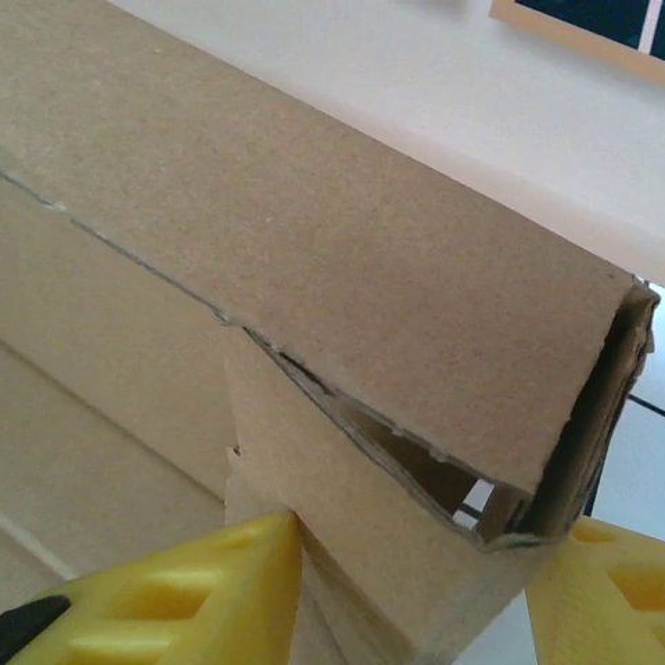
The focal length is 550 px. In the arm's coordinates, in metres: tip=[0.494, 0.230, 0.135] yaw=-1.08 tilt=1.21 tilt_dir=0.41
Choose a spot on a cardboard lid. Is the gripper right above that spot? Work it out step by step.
Cardboard lid: at (467, 335)
Spot straight below the gripper: (409, 540)
Offset right in the image ≈ -0.001 m
Offset up in the image ≈ 0.009 m
Image right, in the arm's axes = (cos(yaw), sin(yaw)) = (cos(-1.08), sin(-1.08)) = (0.471, -0.882)
Image up, in the arm's axes = (-sin(yaw), cos(yaw)) = (0.882, 0.471)
Move = offset right × image right + offset up × image up = -0.001 × (0.471, -0.882) + 0.009 × (0.882, 0.471) = (0.007, 0.005) m
Target = tip + move = (0.494, 0.230) + (0.007, 0.005) = (0.501, 0.235) m
Length of the move = √(0.007² + 0.005²) = 0.009 m
Lined up (within 0.02 m)? 0.009 < 0.02, so yes
